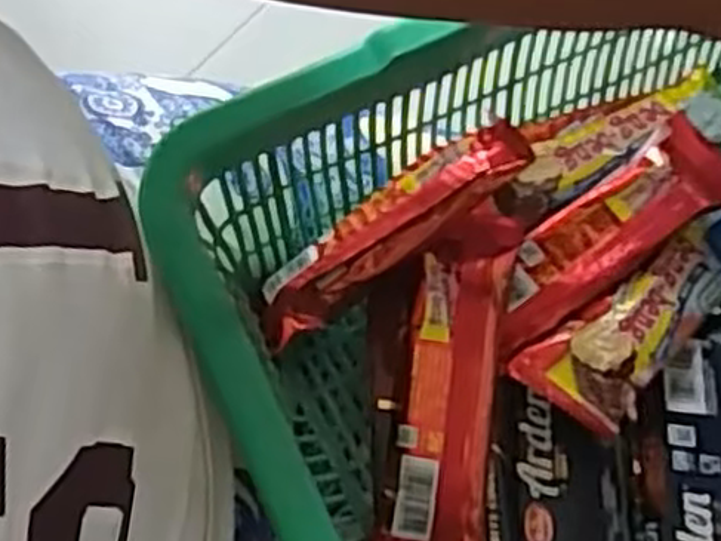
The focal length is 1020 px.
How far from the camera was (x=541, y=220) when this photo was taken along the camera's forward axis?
46.5 cm

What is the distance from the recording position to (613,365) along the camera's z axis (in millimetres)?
439

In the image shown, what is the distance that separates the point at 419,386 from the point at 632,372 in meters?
0.087

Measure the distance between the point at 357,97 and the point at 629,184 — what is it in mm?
139

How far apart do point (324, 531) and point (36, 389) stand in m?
0.171

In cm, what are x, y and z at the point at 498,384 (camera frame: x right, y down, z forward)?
(5.7, 4.8, 45.6)

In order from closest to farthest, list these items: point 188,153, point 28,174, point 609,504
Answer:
point 28,174
point 188,153
point 609,504

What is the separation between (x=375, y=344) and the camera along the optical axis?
49.7cm

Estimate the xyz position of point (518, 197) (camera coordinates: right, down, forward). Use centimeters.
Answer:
(6.8, -3.3, 46.1)

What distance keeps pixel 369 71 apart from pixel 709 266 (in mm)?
186

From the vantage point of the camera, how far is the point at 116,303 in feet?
0.780

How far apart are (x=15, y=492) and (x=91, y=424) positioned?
36mm

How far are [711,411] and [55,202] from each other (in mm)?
326

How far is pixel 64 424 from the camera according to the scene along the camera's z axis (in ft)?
0.690

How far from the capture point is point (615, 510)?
1.461 feet

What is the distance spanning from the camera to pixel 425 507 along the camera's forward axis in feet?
1.382

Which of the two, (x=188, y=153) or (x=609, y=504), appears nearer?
(x=188, y=153)

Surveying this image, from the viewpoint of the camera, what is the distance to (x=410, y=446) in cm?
42.7

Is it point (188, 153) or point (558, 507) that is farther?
point (558, 507)

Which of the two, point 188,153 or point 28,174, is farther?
point 188,153

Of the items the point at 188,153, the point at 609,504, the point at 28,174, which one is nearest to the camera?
the point at 28,174

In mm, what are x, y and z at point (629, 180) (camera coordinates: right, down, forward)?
(117, -41, 468)

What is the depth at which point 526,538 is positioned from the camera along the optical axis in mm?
438
